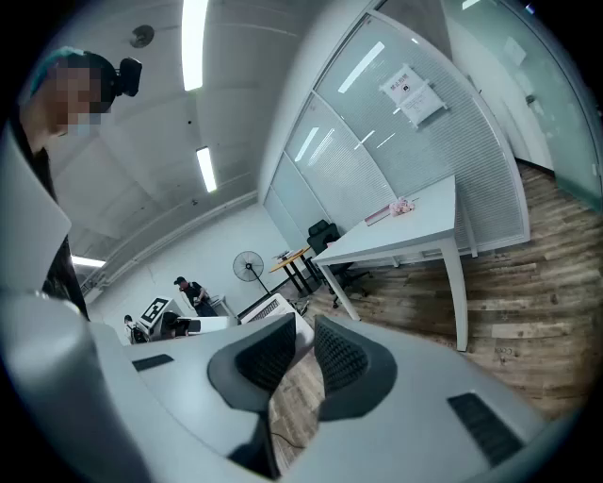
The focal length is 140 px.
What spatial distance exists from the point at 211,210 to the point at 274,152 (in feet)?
7.73

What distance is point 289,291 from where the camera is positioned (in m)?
3.33

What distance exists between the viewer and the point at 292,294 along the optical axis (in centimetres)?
301.3

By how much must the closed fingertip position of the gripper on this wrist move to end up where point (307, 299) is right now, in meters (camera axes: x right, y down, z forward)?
(0.070, 0.951, 2.353)

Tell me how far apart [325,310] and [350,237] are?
1.17 meters

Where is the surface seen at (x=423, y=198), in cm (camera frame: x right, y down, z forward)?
(84.9, -32.1, 81.5)

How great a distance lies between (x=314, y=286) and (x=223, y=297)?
93.93 inches

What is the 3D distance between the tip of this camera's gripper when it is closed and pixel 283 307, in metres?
0.11

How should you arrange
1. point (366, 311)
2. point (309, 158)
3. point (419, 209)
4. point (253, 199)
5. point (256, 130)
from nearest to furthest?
point (419, 209) → point (366, 311) → point (309, 158) → point (256, 130) → point (253, 199)

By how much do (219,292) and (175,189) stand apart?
9.572ft

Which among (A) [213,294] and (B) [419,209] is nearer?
(B) [419,209]

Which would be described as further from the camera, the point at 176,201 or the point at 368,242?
the point at 176,201

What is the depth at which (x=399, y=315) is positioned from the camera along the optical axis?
1.01 metres

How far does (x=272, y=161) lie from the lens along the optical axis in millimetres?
2637

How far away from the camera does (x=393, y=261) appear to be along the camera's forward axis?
66.04 inches

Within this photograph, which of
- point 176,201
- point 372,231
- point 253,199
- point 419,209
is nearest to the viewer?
point 419,209

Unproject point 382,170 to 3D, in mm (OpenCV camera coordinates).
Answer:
(826, -778, 1305)

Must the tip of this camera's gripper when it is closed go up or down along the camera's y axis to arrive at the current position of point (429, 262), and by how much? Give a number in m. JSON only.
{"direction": "down", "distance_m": 0.162}

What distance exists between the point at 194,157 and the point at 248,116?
1.42 meters

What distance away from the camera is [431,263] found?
1256 mm

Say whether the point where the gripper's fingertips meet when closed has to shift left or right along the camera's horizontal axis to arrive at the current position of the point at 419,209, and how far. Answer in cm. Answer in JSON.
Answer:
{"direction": "right", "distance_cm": 67.2}

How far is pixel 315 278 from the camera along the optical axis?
3090 millimetres

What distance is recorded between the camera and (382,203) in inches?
58.66

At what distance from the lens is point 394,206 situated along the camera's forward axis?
2.790 ft

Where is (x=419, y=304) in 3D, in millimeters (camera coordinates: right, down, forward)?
(978, 513, 958)

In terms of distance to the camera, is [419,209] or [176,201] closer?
[419,209]

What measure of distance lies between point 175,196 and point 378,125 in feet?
14.55
